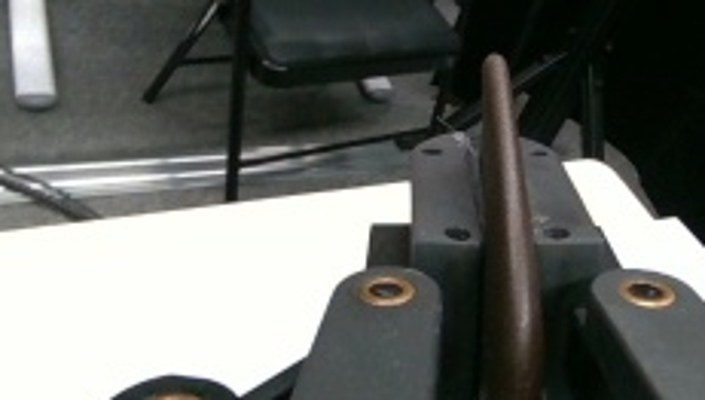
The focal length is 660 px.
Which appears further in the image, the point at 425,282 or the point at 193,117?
the point at 193,117

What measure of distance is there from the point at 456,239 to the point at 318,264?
384 millimetres

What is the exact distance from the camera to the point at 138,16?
5.322ft

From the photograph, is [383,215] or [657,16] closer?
[383,215]

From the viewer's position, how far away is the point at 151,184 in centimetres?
129.8

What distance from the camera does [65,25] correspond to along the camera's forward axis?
5.031 ft

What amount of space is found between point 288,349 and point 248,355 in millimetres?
23

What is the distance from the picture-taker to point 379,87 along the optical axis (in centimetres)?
160.1

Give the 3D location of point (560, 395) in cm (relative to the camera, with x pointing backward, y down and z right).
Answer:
(-8.5, 2.6, 2.7)

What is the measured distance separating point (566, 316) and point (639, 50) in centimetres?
144.2

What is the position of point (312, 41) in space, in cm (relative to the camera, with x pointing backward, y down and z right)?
(-100.8, -23.9, -5.6)

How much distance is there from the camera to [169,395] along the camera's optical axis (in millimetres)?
65

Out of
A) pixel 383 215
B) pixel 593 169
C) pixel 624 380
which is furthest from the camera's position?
pixel 593 169

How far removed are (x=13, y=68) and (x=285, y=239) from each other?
43.25 inches

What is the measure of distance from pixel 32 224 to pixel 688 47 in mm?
1252

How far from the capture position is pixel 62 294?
16.12 inches

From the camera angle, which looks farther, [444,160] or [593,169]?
[593,169]

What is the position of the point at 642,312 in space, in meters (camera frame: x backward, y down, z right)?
(-0.070, 0.013, 0.032)

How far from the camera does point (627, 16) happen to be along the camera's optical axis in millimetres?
1343

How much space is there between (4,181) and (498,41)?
39.53 inches

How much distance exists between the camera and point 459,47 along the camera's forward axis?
1141mm

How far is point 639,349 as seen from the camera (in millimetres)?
64

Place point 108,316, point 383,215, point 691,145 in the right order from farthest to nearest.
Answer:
point 691,145 > point 383,215 > point 108,316
